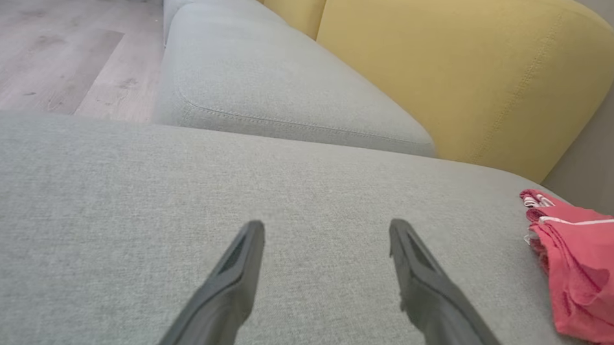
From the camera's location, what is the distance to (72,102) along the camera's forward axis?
1084 millimetres

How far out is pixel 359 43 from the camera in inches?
46.17

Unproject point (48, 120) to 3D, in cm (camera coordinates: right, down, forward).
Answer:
(-22.5, -4.5, 28.7)

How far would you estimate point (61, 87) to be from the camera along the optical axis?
115.7cm

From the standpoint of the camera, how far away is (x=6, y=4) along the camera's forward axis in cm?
185.0

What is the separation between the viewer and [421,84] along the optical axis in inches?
32.99

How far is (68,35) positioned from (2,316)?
1.979 metres

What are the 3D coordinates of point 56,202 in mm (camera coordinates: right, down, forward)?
(-146, 17, 188)

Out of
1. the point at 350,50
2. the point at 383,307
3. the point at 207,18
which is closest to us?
the point at 383,307

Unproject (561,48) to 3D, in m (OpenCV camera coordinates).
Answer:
(0.480, -0.236, 0.582)

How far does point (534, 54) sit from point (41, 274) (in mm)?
770

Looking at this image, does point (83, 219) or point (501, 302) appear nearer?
point (83, 219)

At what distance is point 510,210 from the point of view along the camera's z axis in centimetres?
36.0

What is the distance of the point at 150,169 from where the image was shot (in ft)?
0.797

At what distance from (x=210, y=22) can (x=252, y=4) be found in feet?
3.084

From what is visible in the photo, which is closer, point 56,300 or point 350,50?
point 56,300

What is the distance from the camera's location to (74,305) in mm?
137

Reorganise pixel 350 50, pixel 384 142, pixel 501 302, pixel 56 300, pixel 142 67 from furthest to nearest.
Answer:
1. pixel 142 67
2. pixel 350 50
3. pixel 384 142
4. pixel 501 302
5. pixel 56 300

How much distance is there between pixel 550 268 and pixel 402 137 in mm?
439

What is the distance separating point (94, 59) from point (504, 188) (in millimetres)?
1671

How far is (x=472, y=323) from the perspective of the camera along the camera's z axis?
6.4cm

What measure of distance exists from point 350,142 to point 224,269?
532 mm

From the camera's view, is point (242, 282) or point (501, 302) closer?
point (242, 282)
